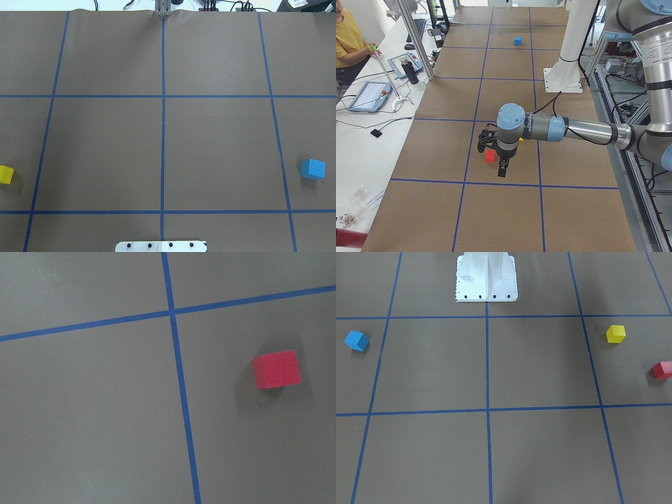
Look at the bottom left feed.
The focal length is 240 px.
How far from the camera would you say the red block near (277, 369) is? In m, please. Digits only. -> 0.353
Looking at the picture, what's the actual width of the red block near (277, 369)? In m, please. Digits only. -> 0.069
